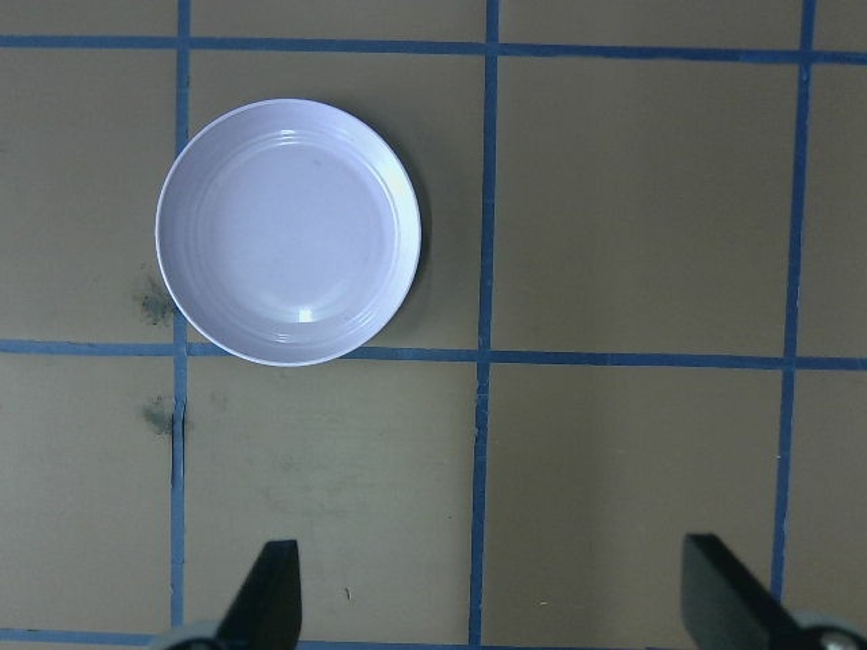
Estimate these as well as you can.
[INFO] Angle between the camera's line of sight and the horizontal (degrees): 87 degrees
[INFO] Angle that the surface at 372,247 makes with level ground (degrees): 8 degrees
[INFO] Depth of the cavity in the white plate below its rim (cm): 2 cm
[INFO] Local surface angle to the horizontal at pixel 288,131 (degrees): 37 degrees
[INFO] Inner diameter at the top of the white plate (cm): 19 cm
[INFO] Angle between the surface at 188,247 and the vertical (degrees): 56 degrees
